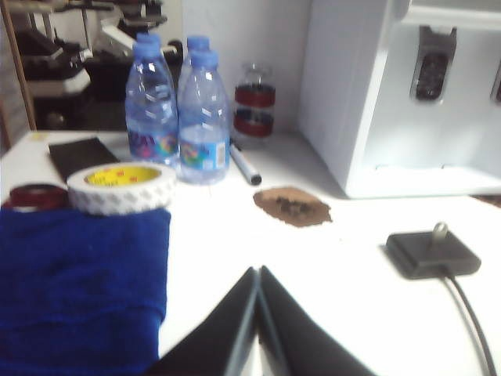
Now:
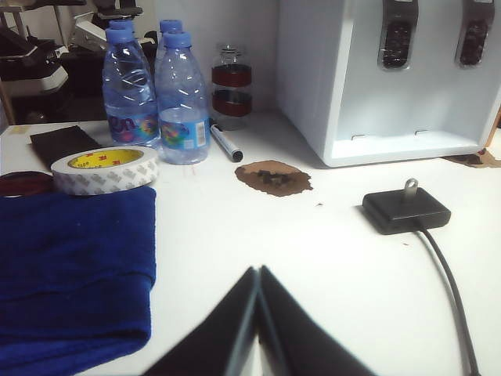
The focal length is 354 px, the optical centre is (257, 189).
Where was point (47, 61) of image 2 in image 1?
[71, 63]
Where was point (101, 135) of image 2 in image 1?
[119, 147]
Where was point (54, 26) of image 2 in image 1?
[80, 29]
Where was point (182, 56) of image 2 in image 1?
[207, 74]
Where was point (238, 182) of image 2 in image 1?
[255, 207]
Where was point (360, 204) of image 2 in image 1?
[384, 243]
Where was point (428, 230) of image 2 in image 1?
[456, 278]
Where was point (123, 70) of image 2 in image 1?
[147, 85]
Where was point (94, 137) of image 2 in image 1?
[112, 150]
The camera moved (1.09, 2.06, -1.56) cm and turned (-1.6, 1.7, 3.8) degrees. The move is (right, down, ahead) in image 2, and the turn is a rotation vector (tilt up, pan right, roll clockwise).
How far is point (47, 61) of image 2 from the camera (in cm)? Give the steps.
Same point in image 1: (71, 63)
Lens distortion: small
Without the rotation = (71, 63) rotated by (1.6, -1.7, -3.8) degrees = (47, 63)
Disparity in y = 63 - 61 = 2 px, too small to triangulate
Estimated depth ~ 286.8 cm
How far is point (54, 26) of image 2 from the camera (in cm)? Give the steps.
Same point in image 1: (80, 29)
Lens distortion: small
Without the rotation = (80, 29) rotated by (1.6, -1.7, -3.8) degrees = (53, 27)
Disparity in x = 53 - 54 = -1 px, too small to triangulate
Estimated depth ~ 345.0 cm
